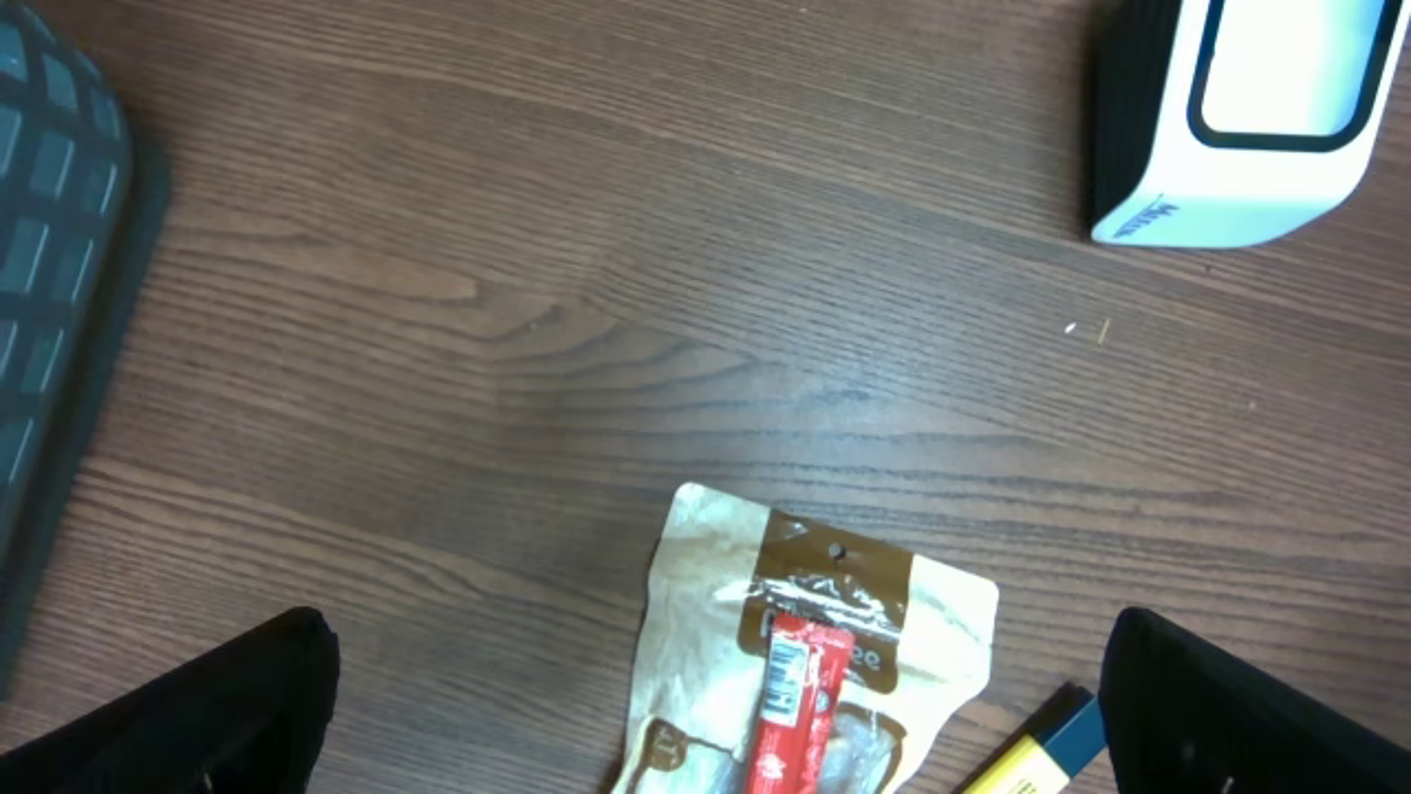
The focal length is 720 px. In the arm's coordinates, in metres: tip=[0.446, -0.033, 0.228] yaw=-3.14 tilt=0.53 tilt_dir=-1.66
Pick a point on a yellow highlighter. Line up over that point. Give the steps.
Yellow highlighter: at (1046, 759)
Spot straight below the gripper: (678, 509)
Error right in the image ≈ 0.164 m
Error up in the image ≈ -0.107 m
Image right, in the arm's axes = (cos(yaw), sin(yaw)) = (cos(-3.14), sin(-3.14)) = (-1.000, -0.002)
Image up, in the arm's axes = (-sin(yaw), cos(yaw)) = (0.002, -1.000)
Move = error right * image right + error up * image up = 0.164 * (-1.000, -0.002) + (-0.107) * (0.002, -1.000) = (-0.164, 0.107) m
Goal = tip + move = (0.446, -0.033) + (-0.164, 0.107) = (0.282, 0.074) m
Length of the move = sqrt((-0.164)^2 + 0.107^2) = 0.196 m
Lined up before moving (within 0.02 m)? 0.196 >= 0.02, so no
